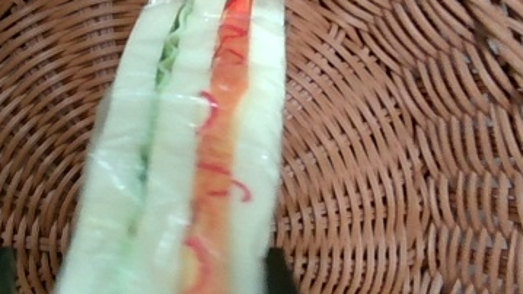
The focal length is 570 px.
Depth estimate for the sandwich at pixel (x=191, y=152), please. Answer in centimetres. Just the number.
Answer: 16.4
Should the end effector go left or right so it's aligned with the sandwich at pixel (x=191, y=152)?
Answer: right
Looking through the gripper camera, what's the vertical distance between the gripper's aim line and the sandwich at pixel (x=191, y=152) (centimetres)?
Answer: 3.3 up
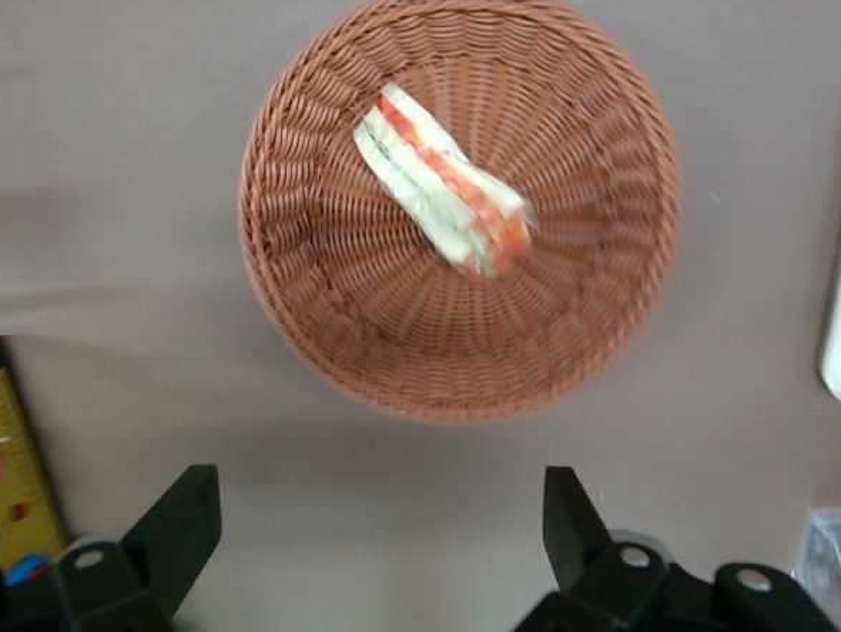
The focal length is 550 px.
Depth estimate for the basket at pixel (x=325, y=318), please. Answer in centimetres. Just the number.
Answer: 41.3
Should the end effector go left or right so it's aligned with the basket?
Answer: left
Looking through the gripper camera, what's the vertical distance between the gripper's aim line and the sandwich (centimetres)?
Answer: 8.3 up
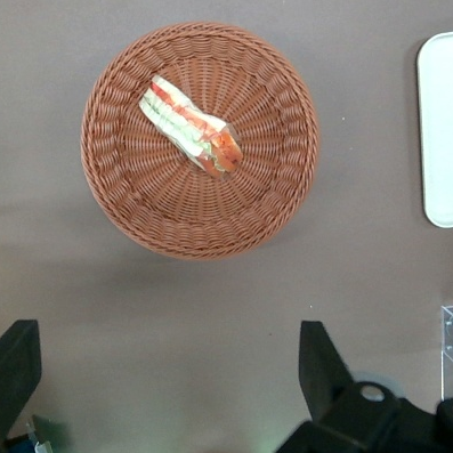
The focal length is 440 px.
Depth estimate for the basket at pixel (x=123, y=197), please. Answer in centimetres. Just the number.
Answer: 57.7
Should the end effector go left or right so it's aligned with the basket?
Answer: left
